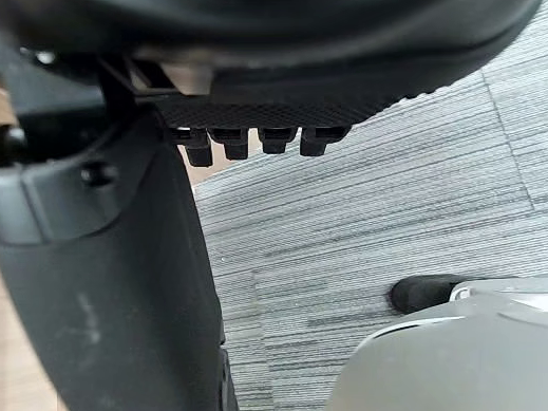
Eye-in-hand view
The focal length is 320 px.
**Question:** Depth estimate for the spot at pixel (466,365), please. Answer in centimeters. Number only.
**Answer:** 13.4

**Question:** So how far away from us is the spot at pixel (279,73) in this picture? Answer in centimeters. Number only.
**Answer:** 5.4

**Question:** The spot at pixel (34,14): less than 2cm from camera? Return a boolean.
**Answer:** False

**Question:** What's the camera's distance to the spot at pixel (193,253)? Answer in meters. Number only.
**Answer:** 0.077

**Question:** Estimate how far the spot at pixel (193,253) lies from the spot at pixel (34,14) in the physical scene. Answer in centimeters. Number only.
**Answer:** 5.2

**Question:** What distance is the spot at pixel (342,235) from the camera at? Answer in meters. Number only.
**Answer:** 0.610

